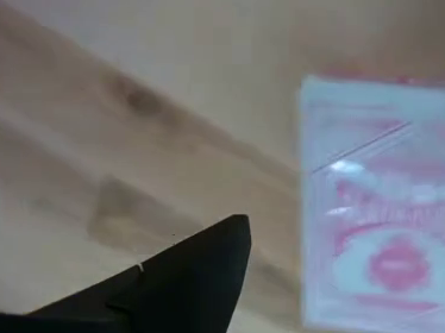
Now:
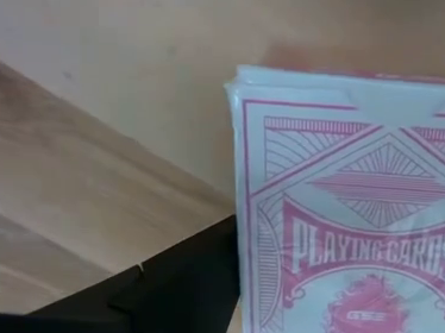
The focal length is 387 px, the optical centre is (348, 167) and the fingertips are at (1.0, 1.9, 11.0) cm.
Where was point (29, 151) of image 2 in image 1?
[179, 157]
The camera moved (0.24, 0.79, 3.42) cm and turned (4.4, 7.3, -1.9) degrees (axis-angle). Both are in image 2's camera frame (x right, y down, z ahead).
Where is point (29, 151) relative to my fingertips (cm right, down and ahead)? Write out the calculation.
Match in image 1: (179, 157)
Lens distortion: small
With the camera's turn undone = (179, 157) rotated by (-4.4, -7.3, 1.9) degrees = (116, 180)
Parallax in x = 116 - 29 = 87 px
Pixels from centre = 116 - 348 = -232 px
Depth = (focal length * move right - pixels from centre * move ahead) / parallax = (387 * 0.24 - (-232) * 3.42) / 87 = (92.88 - (-793.44)) / 87 = 886.32 / 87 = 10.2 cm
Right of the camera ~ -8.6 cm
Down from the camera ~ -0.4 cm
From the fingertips = (right, down, depth) - fingertips = (-8.6, -0.4, 10.2) - (1.0, 1.9, 11.0) = (-9.6, -2.3, -0.8) cm
Between the fingers? no
